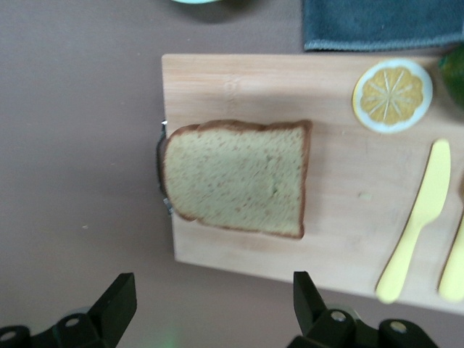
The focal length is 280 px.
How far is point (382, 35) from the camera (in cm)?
22.0
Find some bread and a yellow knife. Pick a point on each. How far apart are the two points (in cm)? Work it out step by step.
Bread: at (236, 177), depth ≈ 27.1 cm
Yellow knife: at (415, 221), depth ≈ 25.7 cm
Offset in the image plane ≈ 16.9 cm
Depth offset = 27.1 - 25.7 = 1.4 cm
Straight-line distance = √(offset in the image plane² + depth offset²) = √(16.9² + 1.4²) = 17.0 cm
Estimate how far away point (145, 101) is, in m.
0.295
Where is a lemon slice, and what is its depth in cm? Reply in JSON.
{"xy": [392, 95], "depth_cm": 22.5}
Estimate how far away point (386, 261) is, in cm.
27.9
